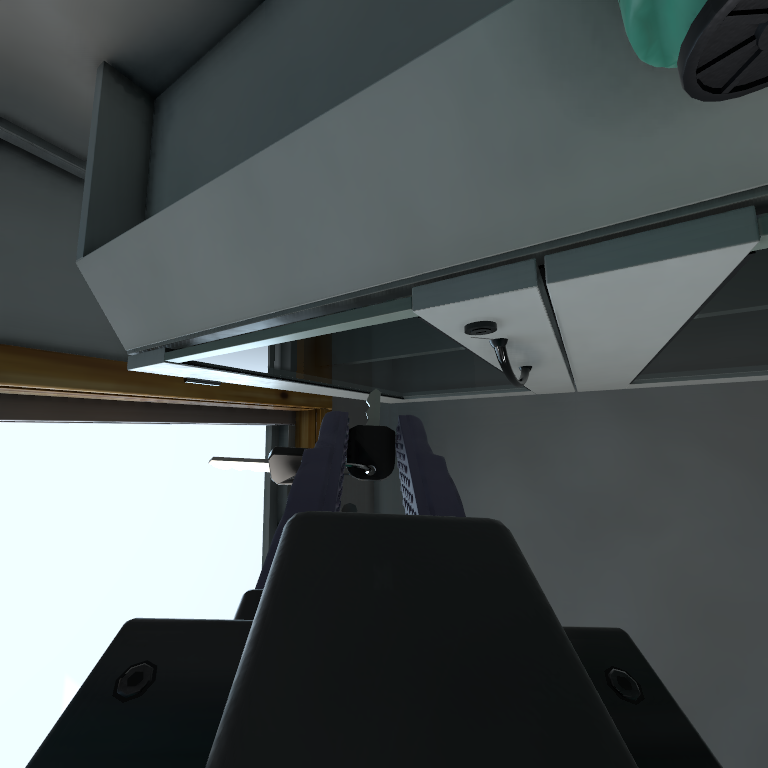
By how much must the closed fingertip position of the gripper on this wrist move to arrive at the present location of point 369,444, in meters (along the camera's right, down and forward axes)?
(-0.001, 0.007, -0.001)

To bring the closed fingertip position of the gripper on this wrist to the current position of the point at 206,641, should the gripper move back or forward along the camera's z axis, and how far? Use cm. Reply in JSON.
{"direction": "back", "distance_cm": 11.6}

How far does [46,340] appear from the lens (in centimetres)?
52.0

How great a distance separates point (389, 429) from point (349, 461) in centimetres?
2.4

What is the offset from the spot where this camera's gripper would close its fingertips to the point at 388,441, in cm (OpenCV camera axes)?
(0.8, 0.6, 0.0)

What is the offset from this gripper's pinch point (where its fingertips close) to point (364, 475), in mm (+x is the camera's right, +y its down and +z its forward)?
(-3, 21, -7)

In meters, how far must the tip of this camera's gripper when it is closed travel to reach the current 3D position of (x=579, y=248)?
0.142

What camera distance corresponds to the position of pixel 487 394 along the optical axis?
762 millimetres

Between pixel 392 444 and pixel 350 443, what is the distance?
0.79 inches

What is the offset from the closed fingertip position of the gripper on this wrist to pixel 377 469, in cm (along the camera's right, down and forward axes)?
(0.3, 1.8, -0.5)

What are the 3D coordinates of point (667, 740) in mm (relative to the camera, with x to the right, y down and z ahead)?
(36, 45, 44)

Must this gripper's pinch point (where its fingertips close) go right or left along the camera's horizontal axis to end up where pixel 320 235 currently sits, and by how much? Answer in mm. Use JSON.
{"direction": "left", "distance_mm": 39}

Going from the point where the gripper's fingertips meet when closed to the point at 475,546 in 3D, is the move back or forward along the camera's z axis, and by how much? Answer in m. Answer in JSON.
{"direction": "back", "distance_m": 0.124}

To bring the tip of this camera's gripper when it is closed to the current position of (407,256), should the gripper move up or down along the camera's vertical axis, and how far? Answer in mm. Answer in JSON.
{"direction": "up", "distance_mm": 103}

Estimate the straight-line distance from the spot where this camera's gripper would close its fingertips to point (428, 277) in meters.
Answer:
0.111

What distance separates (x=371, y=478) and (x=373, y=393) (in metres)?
0.042

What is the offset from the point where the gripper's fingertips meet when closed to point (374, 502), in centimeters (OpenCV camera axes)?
(-2.9, 40.4, 108.5)

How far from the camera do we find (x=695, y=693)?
2.579 ft

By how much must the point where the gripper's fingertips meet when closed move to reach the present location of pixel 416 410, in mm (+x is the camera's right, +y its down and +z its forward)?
(118, 70, 1042)

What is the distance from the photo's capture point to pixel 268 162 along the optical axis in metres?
0.235
